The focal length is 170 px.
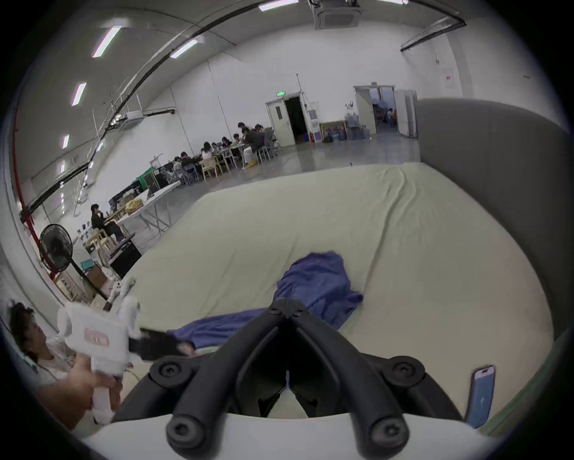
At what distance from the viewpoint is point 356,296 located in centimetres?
36.0

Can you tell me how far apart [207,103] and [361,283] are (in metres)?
8.644

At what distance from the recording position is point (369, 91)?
453.2cm

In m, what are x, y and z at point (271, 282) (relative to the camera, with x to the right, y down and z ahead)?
(-0.047, 0.152, 0.478)

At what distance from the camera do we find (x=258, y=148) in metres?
4.403

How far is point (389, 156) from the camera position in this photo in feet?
9.505

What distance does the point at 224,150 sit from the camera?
15.694 ft

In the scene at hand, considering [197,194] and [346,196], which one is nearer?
[346,196]

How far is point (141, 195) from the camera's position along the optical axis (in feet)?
3.671

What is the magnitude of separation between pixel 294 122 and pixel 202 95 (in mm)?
4420

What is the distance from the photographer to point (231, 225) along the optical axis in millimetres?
827

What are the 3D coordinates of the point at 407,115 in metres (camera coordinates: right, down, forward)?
(4.158, -3.952, 3.964)

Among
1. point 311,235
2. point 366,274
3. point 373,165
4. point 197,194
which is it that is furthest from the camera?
point 197,194

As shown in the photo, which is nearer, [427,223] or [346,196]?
[427,223]

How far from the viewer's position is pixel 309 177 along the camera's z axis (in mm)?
1136

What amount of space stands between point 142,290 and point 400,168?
1.636 meters

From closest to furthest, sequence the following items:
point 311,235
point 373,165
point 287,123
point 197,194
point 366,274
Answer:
point 366,274 < point 311,235 < point 373,165 < point 197,194 < point 287,123

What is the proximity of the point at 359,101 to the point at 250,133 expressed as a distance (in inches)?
173.98

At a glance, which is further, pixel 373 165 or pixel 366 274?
pixel 373 165

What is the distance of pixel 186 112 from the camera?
19.464 ft

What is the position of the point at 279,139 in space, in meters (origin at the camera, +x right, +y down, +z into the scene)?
(-0.331, -3.786, 6.455)

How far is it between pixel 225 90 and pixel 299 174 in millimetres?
7291

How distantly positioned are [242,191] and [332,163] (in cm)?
246.1
